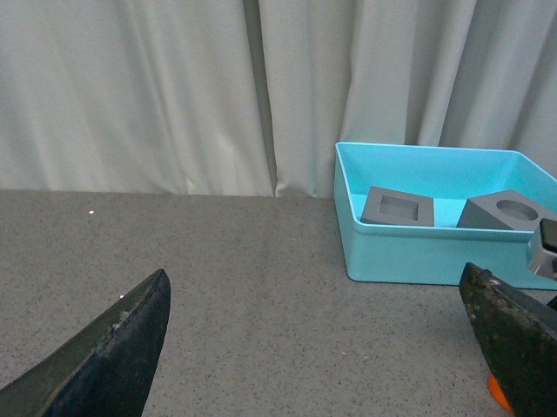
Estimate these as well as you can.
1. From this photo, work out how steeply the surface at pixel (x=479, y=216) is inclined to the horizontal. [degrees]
83°
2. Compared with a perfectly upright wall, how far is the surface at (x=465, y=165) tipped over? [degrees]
3°
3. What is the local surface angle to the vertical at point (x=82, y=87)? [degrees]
1°
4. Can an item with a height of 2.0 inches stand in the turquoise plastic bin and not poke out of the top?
yes
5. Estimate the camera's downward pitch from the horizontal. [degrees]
33°
